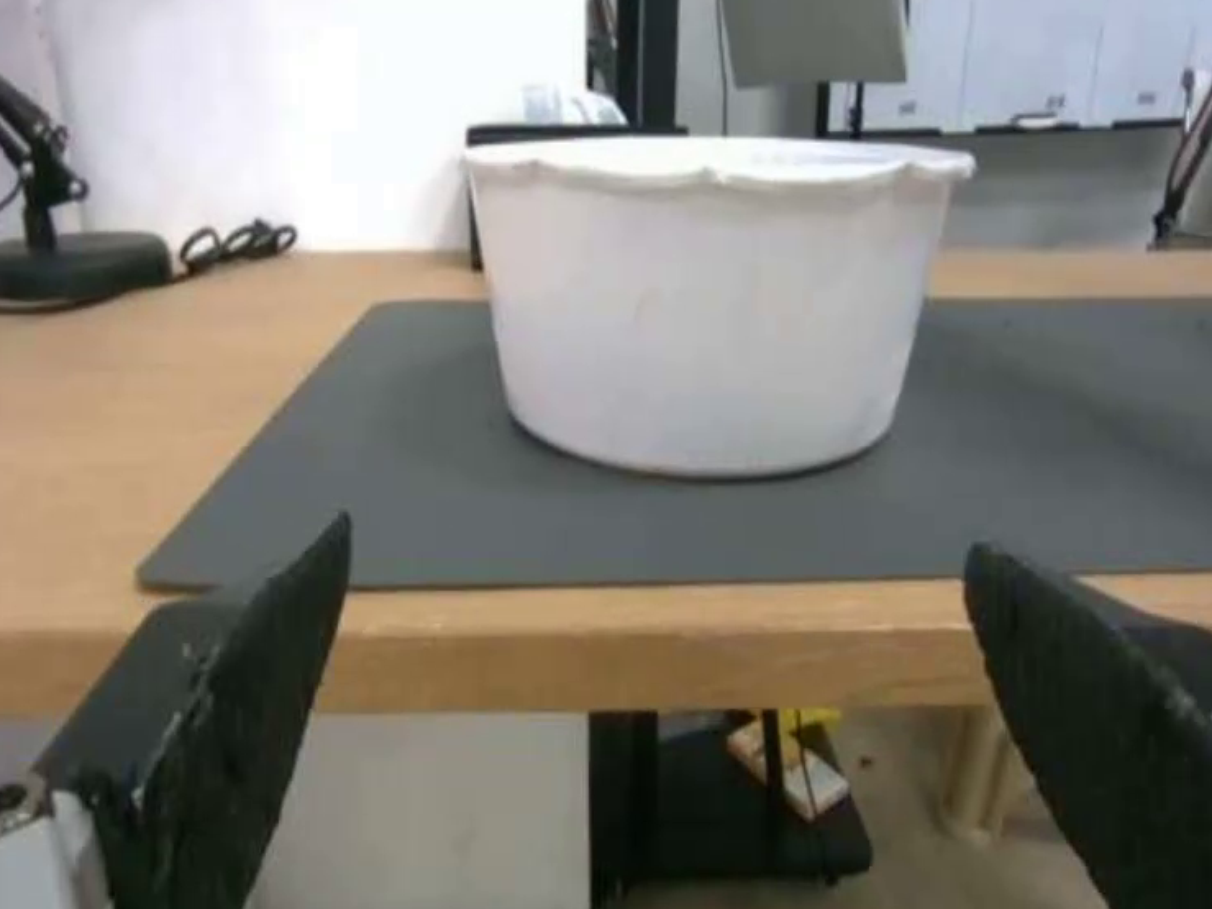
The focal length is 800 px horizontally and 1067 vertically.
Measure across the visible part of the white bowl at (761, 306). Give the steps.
Physical span ≈ 18.7 cm
Edge pixels: (492, 303), (918, 309)
Apparent span = √((918 − 492)² + (309 − 303)²) = 426 px
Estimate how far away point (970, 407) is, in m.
0.43
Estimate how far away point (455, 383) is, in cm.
47.0
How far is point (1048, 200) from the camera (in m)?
3.01
